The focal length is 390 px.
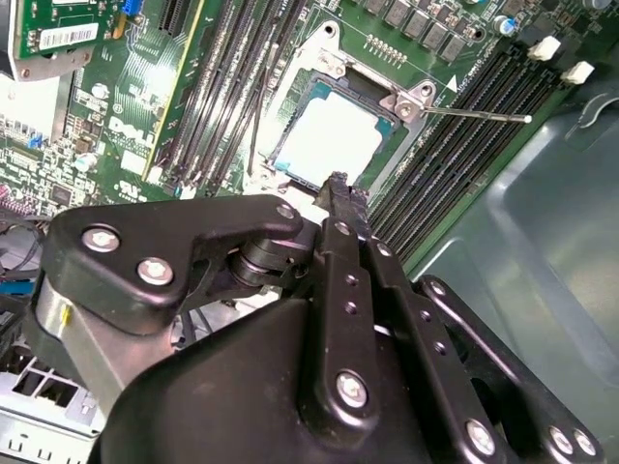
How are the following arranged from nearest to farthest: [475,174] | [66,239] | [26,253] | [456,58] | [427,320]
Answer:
1. [66,239]
2. [427,320]
3. [456,58]
4. [475,174]
5. [26,253]

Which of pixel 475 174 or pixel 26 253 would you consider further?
pixel 26 253

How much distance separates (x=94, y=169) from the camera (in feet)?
0.75

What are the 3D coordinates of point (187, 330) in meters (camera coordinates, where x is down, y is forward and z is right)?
(0.062, 0.238, -0.075)

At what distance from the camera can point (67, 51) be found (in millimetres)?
157

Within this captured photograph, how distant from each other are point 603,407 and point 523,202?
0.10 meters

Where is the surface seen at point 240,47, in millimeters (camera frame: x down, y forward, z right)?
(-88, 184, -33)

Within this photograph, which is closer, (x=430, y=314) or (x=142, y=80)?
(x=430, y=314)

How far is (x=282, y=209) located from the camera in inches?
4.51

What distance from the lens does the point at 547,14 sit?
0.561 feet

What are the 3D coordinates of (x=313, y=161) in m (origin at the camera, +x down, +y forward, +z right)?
(-0.037, 0.209, 0.003)

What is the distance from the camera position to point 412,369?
0.08 metres

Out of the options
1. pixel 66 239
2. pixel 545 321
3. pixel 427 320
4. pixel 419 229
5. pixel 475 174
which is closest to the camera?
pixel 66 239

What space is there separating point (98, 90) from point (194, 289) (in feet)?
0.52

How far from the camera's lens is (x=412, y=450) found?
2.57 inches

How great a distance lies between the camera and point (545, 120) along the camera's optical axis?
19.7cm

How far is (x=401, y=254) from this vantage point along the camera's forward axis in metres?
0.24

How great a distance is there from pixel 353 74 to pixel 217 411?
0.17 metres

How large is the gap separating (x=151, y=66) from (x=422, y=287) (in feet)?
0.56

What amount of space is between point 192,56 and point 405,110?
0.343 ft

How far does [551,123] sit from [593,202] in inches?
2.39

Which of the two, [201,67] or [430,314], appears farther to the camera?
[201,67]

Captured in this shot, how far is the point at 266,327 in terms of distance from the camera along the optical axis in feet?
0.25
